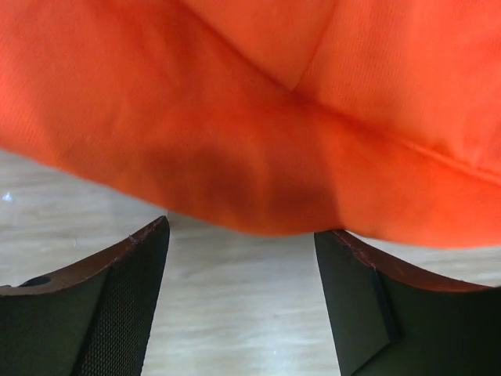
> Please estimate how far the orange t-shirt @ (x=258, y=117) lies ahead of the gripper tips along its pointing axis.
About 21 mm.
